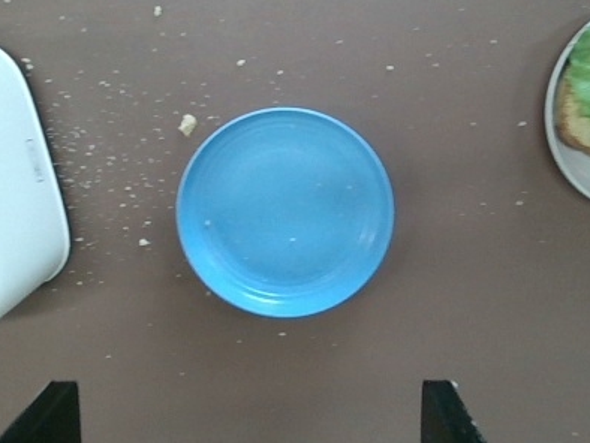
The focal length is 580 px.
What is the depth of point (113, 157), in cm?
54.4
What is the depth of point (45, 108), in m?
0.535
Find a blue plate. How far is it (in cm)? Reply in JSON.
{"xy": [285, 210], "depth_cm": 54.9}
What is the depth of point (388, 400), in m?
0.589
